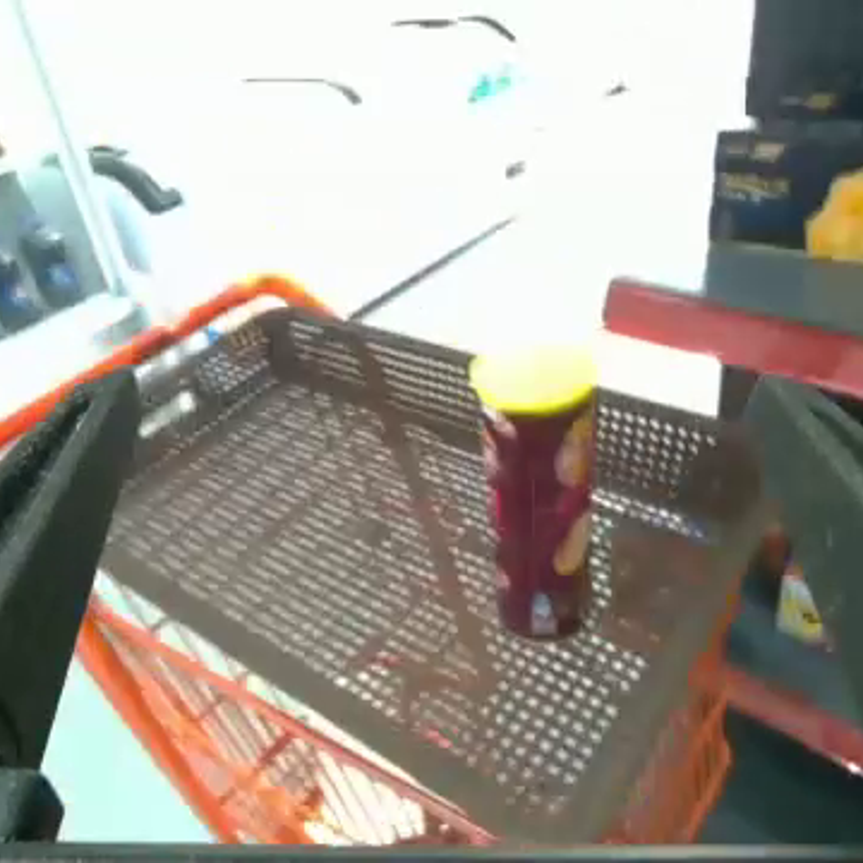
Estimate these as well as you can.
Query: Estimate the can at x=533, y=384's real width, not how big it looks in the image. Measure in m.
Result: about 0.058 metres
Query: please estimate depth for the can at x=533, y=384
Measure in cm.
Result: about 43.0 centimetres
